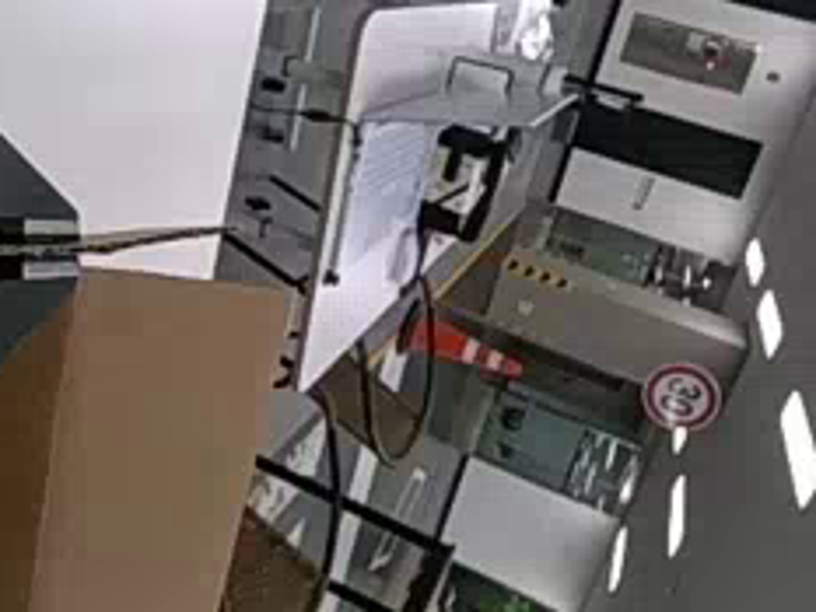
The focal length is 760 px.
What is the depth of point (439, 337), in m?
5.010
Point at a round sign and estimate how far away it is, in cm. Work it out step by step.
Location: (684, 393)
Opposite edges: (642, 396), (719, 396)
Size in the image = 719 - 642 = 77 px
Real size ≈ 45.6 cm
Distance from the camera = focal length × real size / size in the image = 760 × 45.6 / 77 = 450.1 cm
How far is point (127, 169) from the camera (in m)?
0.436
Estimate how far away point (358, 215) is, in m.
1.136
